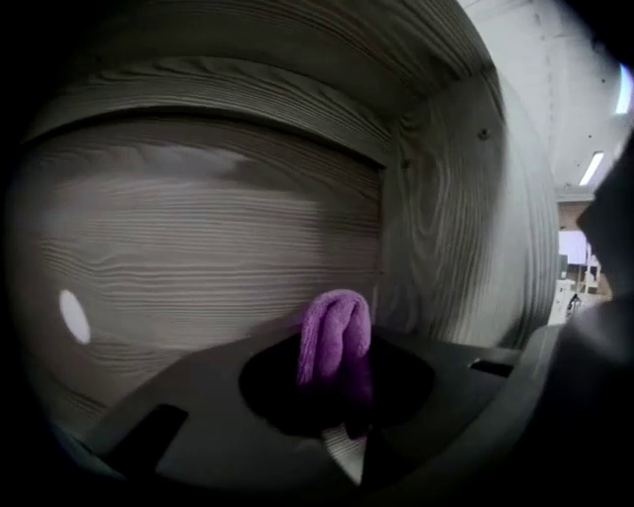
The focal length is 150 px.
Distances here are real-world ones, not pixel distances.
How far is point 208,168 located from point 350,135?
112 mm

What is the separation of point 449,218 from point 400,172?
6.3 centimetres

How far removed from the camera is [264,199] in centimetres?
9.4

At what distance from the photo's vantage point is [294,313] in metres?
0.12

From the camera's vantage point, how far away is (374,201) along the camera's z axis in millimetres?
135

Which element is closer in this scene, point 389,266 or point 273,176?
point 273,176

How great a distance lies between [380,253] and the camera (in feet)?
0.46

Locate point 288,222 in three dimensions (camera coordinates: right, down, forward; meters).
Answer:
(-0.023, -0.021, 0.102)

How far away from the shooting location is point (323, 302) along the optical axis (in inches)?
3.73

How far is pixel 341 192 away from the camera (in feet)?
0.39

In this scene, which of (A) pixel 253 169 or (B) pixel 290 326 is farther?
(B) pixel 290 326

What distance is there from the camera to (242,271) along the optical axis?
91 mm

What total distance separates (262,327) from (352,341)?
7.0cm

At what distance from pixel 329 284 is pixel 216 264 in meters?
0.09

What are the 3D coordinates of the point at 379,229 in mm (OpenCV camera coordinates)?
(57, -22, 140)

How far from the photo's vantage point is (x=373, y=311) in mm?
143

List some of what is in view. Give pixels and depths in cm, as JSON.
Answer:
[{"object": "back panel", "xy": [199, 257], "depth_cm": 7.9}, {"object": "folded purple cloth", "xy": [335, 332], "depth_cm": 8.5}, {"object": "upright divider", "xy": [447, 229], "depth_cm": 9.0}]
